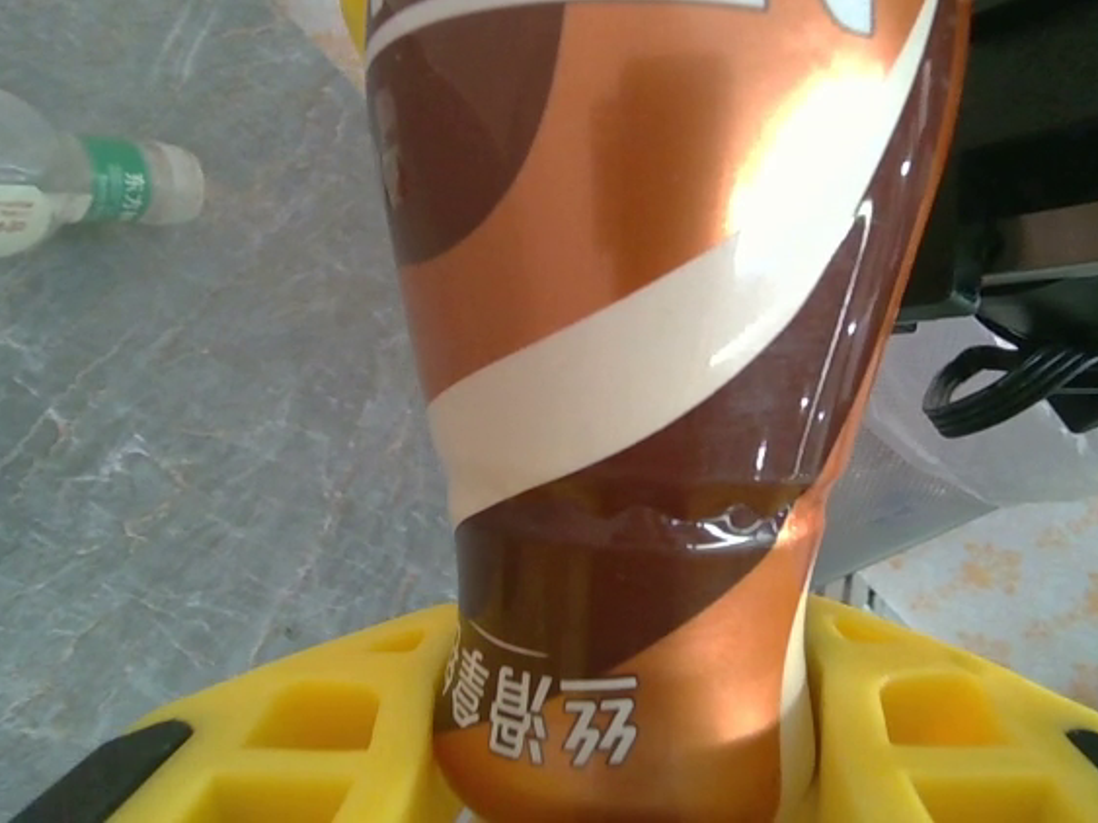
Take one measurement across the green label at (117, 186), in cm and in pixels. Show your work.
Actual size ≈ 3.6 cm
Edges: (116, 140), (118, 218)
Size in the image = √((118 − 116)² + (218 − 140)²) = 78 px
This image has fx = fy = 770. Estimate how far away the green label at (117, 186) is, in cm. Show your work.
Depth = focal length × actual size ÷ size in the image = 770 × 3.6 ÷ 78 = 35.5 cm
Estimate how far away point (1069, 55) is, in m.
0.11
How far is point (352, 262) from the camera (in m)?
0.49
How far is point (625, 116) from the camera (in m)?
0.05
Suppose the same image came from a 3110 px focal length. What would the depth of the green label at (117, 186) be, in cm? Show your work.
Depth = focal length × actual size ÷ size in the image = 3110 × 3.6 ÷ 78 = 143.5 cm
